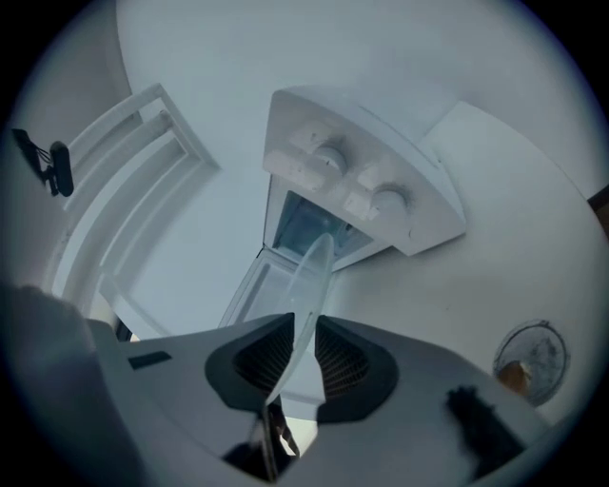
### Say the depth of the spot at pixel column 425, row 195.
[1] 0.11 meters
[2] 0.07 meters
[1] 0.11 meters

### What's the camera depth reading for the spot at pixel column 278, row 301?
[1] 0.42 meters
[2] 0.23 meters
[1] 0.42 meters

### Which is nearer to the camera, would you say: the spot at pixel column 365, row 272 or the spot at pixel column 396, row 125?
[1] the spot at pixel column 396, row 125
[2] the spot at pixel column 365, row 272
[1] the spot at pixel column 396, row 125

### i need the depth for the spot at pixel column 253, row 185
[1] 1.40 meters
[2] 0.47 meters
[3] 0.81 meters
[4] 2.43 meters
[3] 0.81 meters

